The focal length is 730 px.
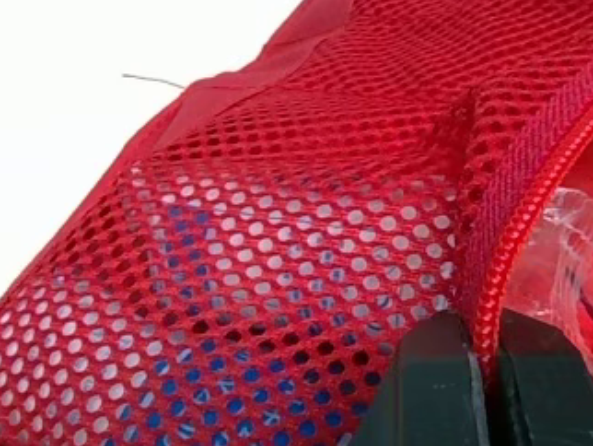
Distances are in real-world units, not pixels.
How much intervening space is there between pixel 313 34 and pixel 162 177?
0.091m

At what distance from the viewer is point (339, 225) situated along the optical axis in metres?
0.120

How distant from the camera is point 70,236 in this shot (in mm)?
142

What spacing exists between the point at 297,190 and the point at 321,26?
0.105 meters

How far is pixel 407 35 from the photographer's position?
0.574 ft

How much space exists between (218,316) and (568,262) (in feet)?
0.188

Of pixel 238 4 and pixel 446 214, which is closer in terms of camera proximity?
pixel 446 214

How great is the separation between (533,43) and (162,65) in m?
0.146

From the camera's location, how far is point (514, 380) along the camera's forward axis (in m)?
0.069

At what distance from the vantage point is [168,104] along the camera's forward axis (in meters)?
0.235

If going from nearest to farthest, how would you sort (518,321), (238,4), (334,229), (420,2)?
(518,321) < (334,229) < (420,2) < (238,4)

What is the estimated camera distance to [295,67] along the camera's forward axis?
0.187 m

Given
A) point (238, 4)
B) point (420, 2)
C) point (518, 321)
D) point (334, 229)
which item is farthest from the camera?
point (238, 4)

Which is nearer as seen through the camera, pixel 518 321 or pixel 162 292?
pixel 518 321

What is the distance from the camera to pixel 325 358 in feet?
0.343

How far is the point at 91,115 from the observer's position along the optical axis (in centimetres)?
24.7

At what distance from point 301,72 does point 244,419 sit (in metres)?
0.101

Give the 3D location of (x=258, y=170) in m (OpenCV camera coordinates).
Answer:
(-0.006, -0.009, 0.137)

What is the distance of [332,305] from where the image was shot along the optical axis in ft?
0.361

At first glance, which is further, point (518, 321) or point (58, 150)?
point (58, 150)

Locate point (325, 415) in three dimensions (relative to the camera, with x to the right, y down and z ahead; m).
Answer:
(0.004, 0.026, 0.098)

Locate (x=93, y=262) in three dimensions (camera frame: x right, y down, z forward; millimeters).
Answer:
(-36, 7, 135)
